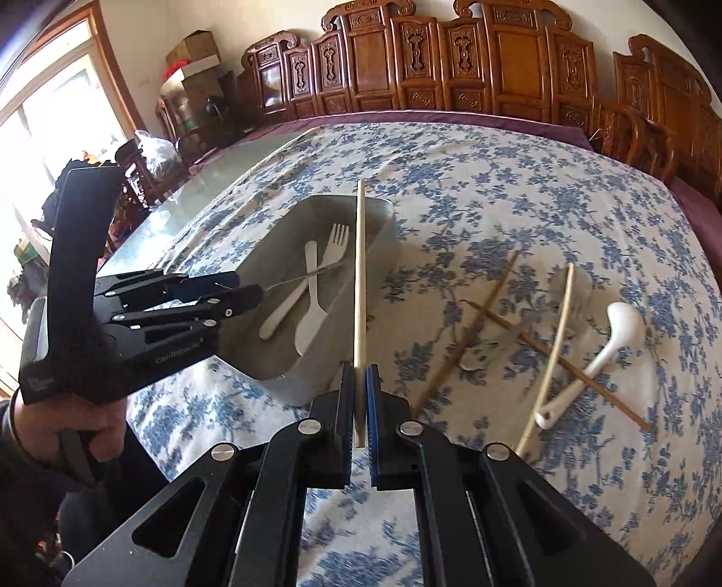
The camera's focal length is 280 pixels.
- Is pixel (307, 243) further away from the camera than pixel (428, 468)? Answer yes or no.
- yes
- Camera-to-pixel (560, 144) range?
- 16.1 in
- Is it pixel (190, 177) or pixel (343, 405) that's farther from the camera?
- pixel (190, 177)
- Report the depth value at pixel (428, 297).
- 9.8 in
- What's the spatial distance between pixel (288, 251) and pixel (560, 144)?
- 23.6 in
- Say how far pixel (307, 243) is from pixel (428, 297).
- 6.3 in
